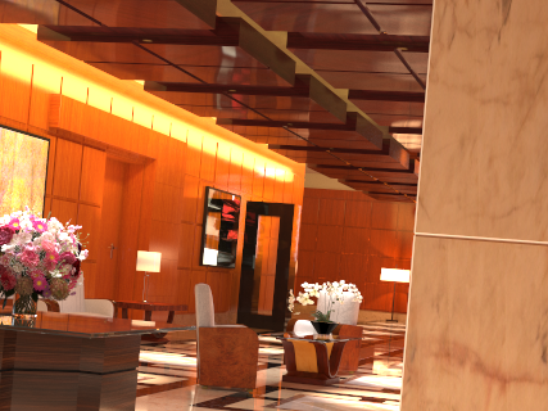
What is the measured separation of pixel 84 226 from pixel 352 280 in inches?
731

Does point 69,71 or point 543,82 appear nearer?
point 543,82

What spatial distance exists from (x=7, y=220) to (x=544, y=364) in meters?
5.48

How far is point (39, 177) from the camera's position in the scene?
14.4 meters

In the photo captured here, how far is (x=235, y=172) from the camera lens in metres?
22.3

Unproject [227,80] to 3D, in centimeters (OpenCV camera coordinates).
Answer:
(-53, -143, 1318)

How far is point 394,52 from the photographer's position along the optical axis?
35.4 feet

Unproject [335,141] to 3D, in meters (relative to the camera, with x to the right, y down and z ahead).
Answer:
(0.98, -1.01, 18.20)

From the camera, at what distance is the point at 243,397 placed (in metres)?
10.0

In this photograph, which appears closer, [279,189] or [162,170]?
[162,170]

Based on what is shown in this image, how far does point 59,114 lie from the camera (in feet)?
48.0

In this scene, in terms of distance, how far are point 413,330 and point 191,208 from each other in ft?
61.0

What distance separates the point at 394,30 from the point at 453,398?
8.58 m

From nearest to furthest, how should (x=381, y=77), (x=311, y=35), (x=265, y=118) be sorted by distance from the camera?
(x=311, y=35) → (x=381, y=77) → (x=265, y=118)

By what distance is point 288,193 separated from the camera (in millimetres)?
26153

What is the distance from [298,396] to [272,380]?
1.31 meters

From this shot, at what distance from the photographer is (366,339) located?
21.5 m

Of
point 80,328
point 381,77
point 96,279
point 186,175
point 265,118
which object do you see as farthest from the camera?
point 186,175

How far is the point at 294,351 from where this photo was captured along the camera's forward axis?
11776 mm

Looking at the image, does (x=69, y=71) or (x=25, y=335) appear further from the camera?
(x=69, y=71)

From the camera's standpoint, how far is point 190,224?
2005 cm

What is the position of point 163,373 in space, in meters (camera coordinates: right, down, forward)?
(-1.14, 1.72, 11.64)

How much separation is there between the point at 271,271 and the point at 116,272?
25.4 ft
